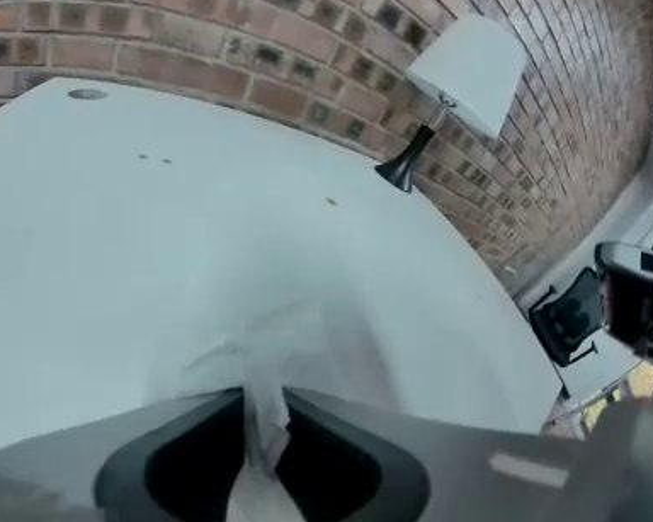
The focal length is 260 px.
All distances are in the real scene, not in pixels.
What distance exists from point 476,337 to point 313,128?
48.0cm

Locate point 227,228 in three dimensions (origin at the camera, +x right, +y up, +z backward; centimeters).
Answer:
(-7.5, 2.5, -18.4)

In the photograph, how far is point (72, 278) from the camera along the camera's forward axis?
93 millimetres

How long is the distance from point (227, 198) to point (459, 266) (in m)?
0.36

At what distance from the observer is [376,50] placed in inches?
17.54

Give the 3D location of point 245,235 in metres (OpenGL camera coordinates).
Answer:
(-0.061, 0.020, -0.190)

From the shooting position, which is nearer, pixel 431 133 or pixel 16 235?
pixel 16 235

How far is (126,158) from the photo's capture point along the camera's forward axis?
0.574 feet

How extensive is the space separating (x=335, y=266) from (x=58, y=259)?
0.666ft

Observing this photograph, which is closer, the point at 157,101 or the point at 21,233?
the point at 21,233

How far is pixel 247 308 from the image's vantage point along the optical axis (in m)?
0.15

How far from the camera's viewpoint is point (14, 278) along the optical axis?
70 mm

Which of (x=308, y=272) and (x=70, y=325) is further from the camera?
(x=308, y=272)

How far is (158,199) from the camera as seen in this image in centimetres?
16.5

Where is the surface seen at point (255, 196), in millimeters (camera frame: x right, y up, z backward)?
(-66, 63, -237)

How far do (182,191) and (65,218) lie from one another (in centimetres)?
9.7

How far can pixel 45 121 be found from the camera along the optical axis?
0.14 meters

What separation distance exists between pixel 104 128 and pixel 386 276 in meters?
0.34

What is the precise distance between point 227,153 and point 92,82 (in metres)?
0.30

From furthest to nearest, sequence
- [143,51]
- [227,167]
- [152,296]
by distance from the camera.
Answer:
[143,51] > [227,167] > [152,296]

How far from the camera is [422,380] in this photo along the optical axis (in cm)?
19.0

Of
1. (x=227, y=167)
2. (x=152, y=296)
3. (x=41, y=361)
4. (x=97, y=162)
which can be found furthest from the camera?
(x=227, y=167)

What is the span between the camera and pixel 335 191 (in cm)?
34.8
